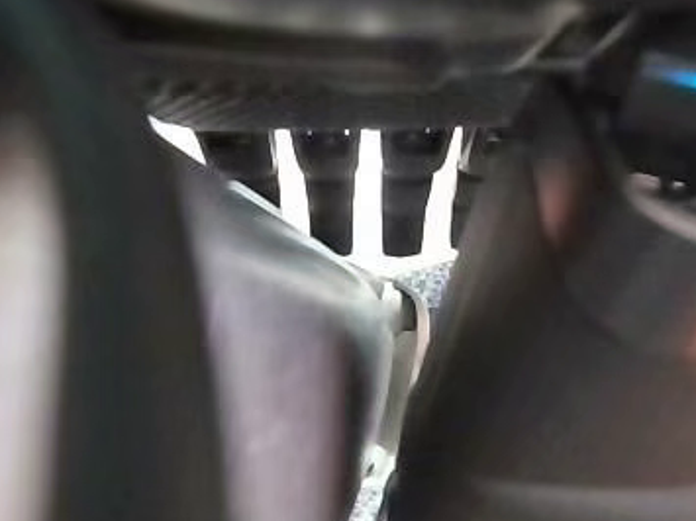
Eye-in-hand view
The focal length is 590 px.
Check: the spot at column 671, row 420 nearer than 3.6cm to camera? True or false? False.
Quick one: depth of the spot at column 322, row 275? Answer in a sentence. The camera is separated from the spot at column 322, row 275 by 8.7cm.
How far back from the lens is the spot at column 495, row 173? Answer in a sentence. The camera sees the spot at column 495, row 173 at a depth of 7.1cm.
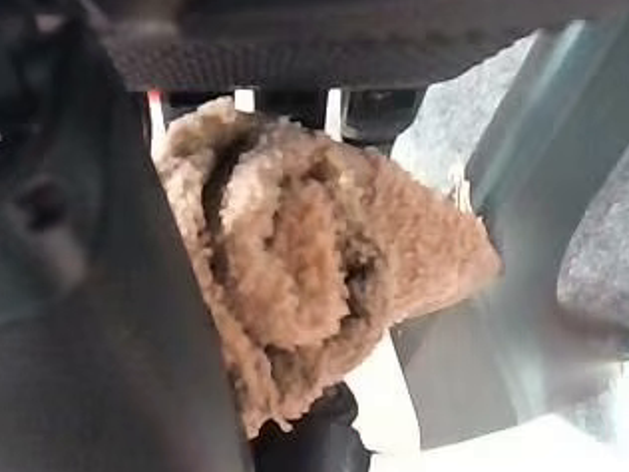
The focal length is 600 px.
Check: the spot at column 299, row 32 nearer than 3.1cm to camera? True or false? False.
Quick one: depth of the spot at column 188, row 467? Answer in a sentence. The camera is separated from the spot at column 188, row 467 by 7.6cm.
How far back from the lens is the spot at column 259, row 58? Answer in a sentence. The camera sees the spot at column 259, row 58 at a depth of 7.5cm.
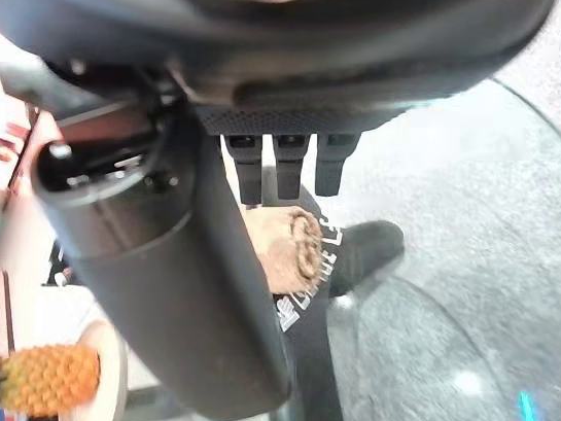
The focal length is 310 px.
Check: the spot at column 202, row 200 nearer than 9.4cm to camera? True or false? True.
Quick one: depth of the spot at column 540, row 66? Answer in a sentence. The camera is separated from the spot at column 540, row 66 by 54.2cm.
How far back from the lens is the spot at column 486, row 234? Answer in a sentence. The camera sees the spot at column 486, row 234 at a depth of 50.0cm.
